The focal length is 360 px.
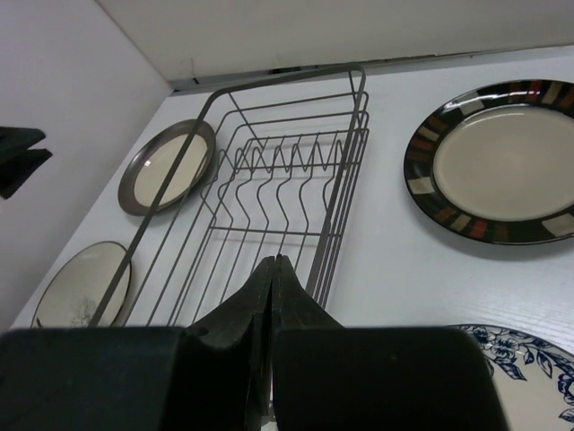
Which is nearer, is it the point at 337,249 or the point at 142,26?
the point at 337,249

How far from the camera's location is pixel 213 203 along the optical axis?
58.4 centimetres

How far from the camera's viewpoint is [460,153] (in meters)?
0.42

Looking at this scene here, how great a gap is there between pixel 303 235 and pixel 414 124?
21.9cm

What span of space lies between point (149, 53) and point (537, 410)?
922 millimetres

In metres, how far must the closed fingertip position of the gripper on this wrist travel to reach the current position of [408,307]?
0.26

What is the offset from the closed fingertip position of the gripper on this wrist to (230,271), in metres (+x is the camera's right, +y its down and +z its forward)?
(-0.075, 0.054, 0.338)

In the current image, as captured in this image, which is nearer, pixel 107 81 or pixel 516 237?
pixel 516 237

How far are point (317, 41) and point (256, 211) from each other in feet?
1.10

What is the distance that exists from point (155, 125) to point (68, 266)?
36.1 centimetres

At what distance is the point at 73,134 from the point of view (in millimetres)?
730

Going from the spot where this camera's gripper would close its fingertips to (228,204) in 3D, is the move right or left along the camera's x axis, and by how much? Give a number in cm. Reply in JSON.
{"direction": "left", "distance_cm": 9.1}

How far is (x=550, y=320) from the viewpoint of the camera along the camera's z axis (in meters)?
0.31

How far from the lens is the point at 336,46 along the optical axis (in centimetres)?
62.1

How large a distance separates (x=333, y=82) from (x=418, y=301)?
41.6 cm

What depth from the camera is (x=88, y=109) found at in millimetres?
746

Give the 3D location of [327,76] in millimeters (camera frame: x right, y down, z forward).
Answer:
(70, -254, 635)

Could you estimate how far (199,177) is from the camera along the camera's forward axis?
59.5 cm

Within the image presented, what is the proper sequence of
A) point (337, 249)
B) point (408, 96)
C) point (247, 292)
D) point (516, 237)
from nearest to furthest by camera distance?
1. point (247, 292)
2. point (516, 237)
3. point (337, 249)
4. point (408, 96)

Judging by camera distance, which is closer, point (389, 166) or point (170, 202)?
point (389, 166)

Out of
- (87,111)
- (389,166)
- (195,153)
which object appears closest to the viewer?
(389,166)

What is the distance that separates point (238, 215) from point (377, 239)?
220 mm

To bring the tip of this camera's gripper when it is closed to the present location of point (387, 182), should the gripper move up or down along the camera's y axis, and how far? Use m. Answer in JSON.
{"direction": "up", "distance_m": 0.065}

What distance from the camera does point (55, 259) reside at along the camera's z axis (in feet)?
2.40

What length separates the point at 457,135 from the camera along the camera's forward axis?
0.44 meters

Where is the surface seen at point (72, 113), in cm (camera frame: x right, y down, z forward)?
(-44.6, -21.5, 72.3)

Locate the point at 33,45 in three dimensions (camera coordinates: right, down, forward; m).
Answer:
(-0.476, -0.322, 0.655)
